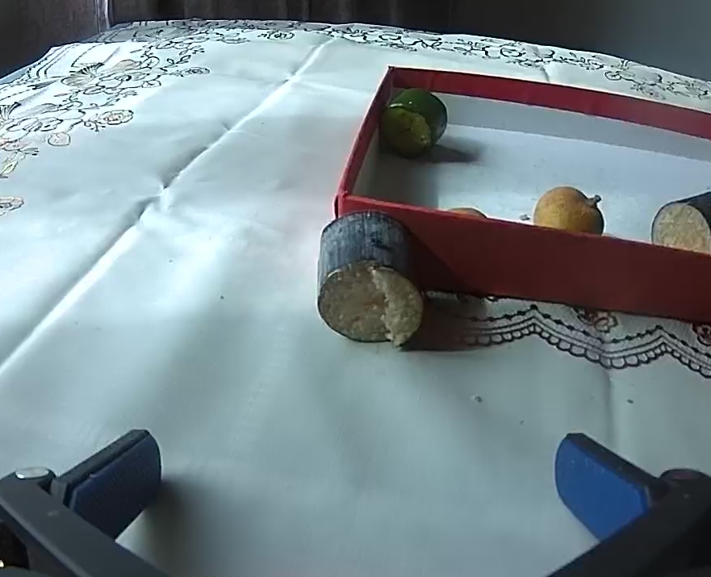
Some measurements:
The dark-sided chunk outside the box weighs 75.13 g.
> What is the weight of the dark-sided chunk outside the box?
75.13 g
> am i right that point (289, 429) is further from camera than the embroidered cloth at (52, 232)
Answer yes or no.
no
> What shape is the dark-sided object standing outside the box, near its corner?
It is a short, thick cylinder with a rough, partly broken end.
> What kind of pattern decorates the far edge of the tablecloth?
It has a floral pattern drawn in dark and brownish outlines.
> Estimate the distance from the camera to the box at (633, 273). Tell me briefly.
Roughly 20.8 centimeters from the viewpoint.
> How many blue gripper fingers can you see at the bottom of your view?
Two
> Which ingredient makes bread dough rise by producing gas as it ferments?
Yeast
